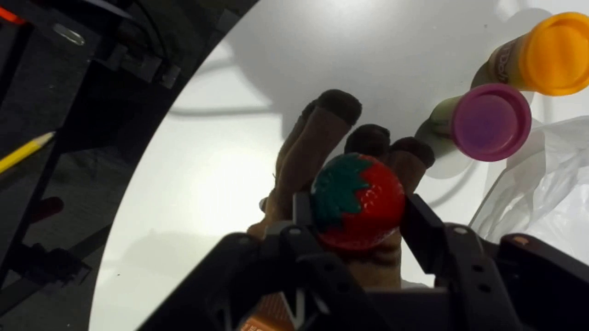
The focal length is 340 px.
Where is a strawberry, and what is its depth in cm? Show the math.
Pixel: (356, 189)
Endpoints: (358, 154), (358, 250)
Size in the image = 250 - 154 = 96 px
Physical size ≈ 4.5 cm
Distance from the camera = focal length * physical size / size in the image = 340 * 4.5 / 96 = 15.9 cm
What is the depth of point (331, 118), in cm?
21.7
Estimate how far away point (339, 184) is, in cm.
15.5
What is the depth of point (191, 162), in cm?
27.7
